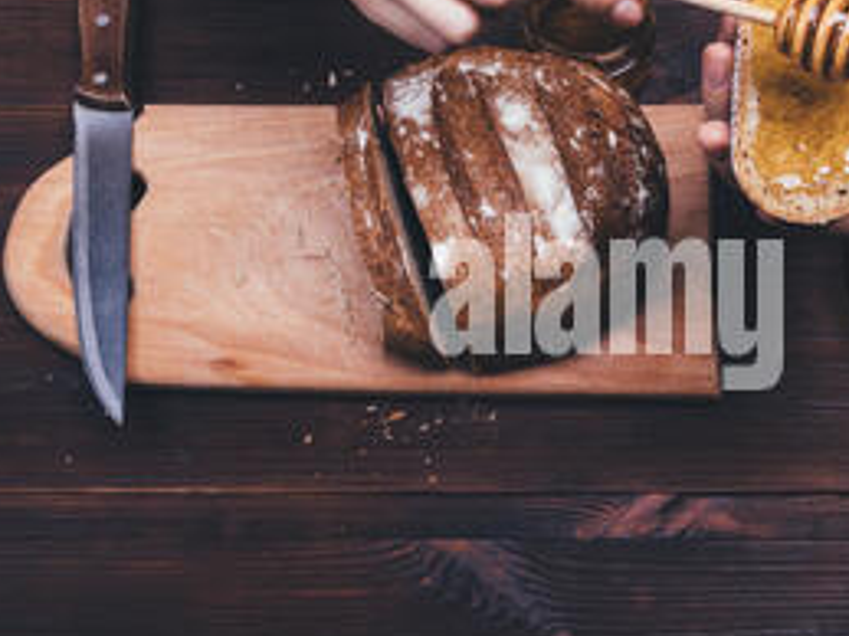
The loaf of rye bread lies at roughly 69.7 centimetres from the camera.
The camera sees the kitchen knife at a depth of 74.9 centimetres.
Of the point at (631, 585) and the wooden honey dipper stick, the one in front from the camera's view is the wooden honey dipper stick.
